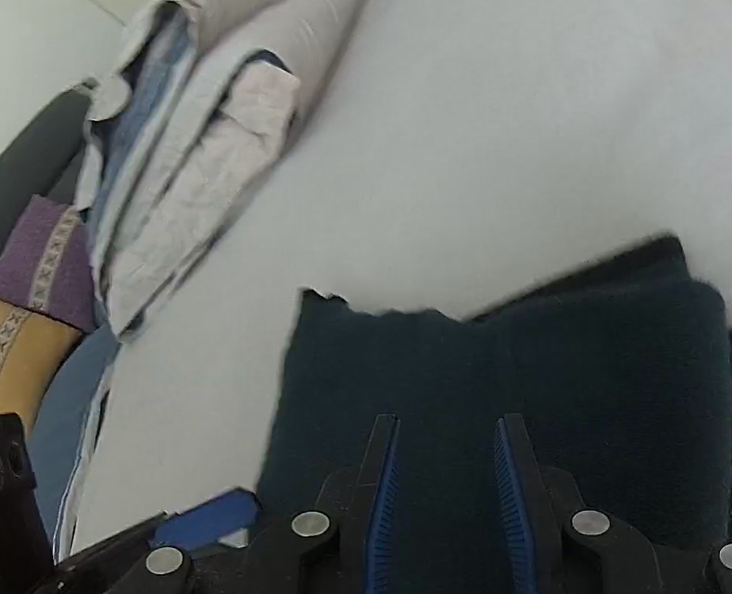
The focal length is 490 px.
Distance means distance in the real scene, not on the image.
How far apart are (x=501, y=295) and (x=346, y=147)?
32.1 cm

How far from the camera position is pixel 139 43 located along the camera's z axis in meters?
0.62

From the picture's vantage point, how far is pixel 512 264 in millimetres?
231

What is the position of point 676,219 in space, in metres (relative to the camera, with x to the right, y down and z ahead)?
(0.125, -0.033, 0.167)

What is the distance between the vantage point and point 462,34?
17.25 inches

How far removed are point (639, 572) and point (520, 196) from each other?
22.2 cm

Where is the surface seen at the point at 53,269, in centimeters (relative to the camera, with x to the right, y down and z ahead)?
(-91.8, -8.2, 120.5)

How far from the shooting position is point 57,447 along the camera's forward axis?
887 mm

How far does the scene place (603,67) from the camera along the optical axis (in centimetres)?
24.9

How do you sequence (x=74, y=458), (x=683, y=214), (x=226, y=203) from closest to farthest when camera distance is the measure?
(x=683, y=214) → (x=226, y=203) → (x=74, y=458)

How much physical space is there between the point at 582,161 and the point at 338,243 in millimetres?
211

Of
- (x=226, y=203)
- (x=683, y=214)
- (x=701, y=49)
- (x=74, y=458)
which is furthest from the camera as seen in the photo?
(x=74, y=458)

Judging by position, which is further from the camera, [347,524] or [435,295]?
[435,295]

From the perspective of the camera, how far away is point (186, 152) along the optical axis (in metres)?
0.66

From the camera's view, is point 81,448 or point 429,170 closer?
point 429,170

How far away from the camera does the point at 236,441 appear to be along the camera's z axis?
0.36m

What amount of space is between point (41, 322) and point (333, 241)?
1189 mm

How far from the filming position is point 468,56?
1.302 ft

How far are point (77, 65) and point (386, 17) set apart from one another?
1.97 metres

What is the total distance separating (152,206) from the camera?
0.73 metres

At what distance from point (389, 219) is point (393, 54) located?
328 millimetres

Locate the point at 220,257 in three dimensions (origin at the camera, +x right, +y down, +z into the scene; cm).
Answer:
(-20.2, -5.5, 65.3)

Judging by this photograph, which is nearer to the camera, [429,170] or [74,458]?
[429,170]
